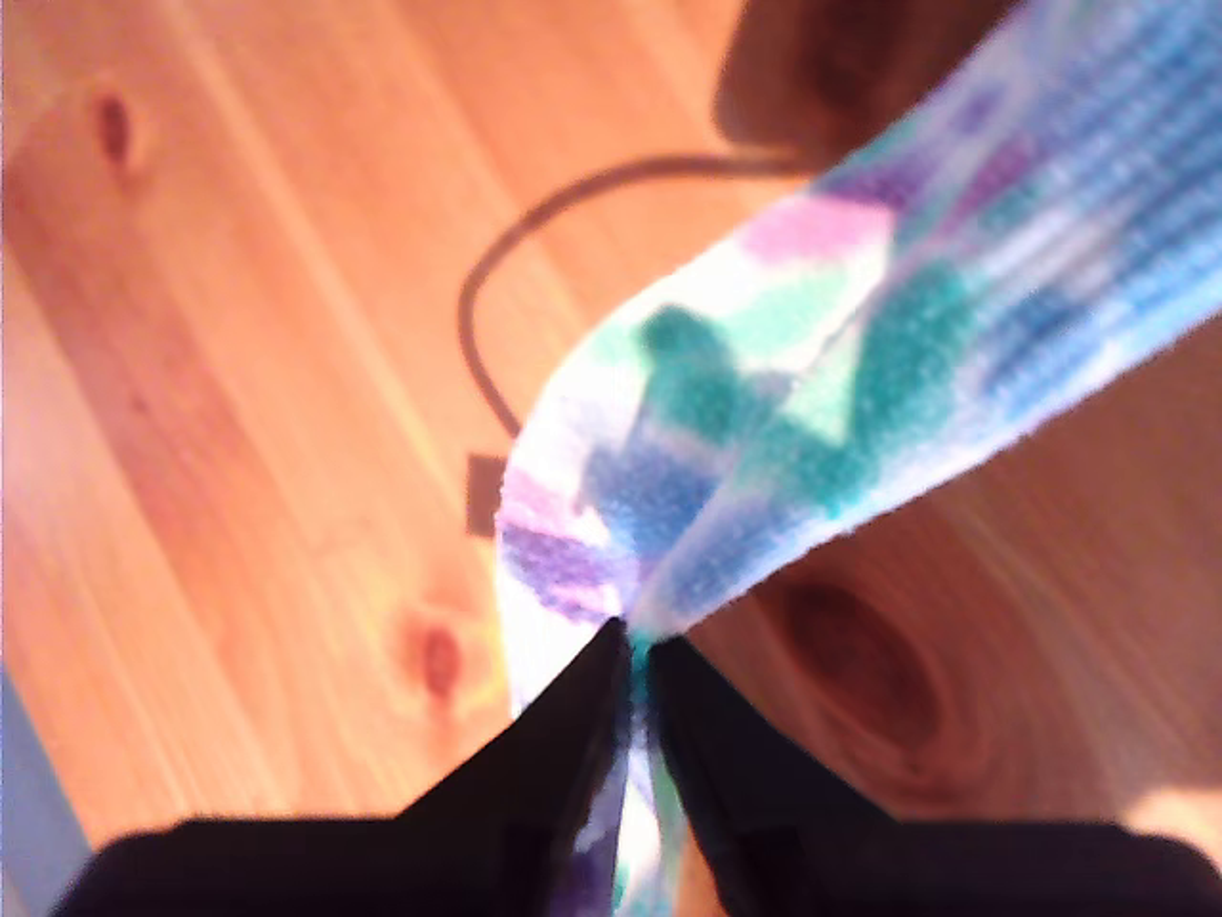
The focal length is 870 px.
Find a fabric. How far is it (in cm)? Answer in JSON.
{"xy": [940, 268], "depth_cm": 15.0}
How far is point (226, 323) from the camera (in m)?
0.216
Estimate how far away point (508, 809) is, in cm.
7.9
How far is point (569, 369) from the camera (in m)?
0.174
